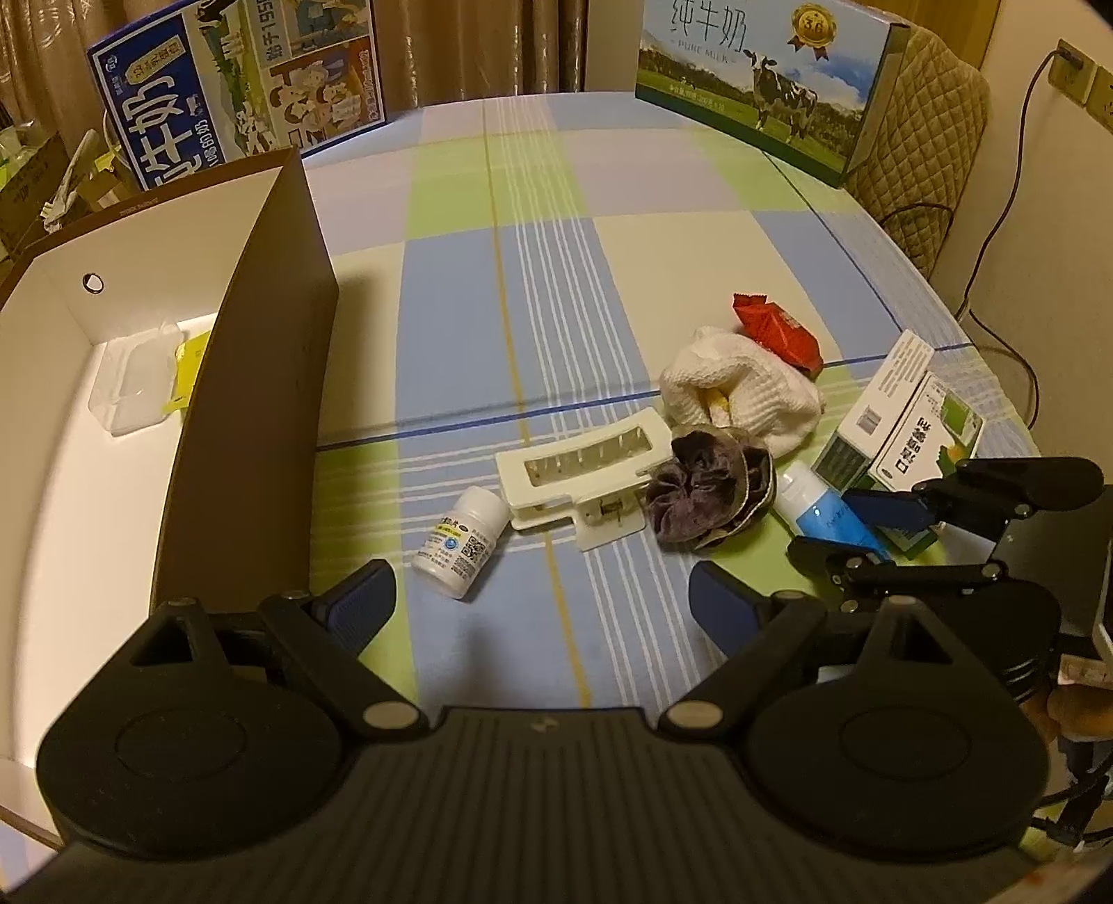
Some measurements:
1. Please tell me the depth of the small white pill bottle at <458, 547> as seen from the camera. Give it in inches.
8.4 inches
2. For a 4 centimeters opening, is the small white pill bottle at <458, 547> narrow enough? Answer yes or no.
yes
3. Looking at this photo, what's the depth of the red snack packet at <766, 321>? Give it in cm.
28.4 centimeters
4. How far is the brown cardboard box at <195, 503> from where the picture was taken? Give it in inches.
5.2 inches
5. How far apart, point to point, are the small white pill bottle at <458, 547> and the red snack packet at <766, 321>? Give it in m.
0.217 meters
